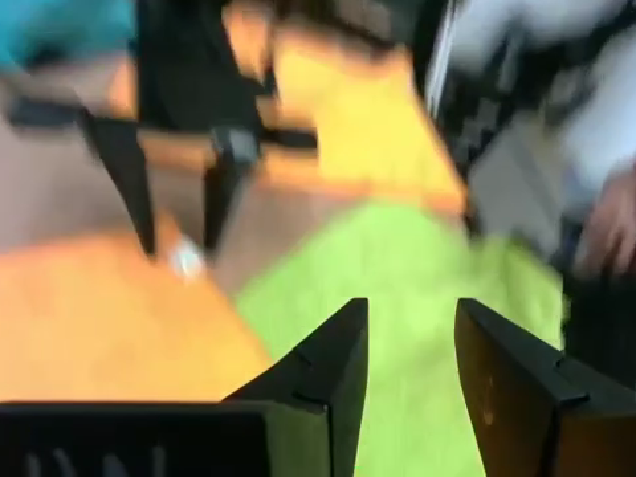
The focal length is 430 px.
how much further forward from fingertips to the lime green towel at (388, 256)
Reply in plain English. About 27.9 cm.
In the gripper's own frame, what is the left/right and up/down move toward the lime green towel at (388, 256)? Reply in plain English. You'd move 0.3 cm right and 9.4 cm down.
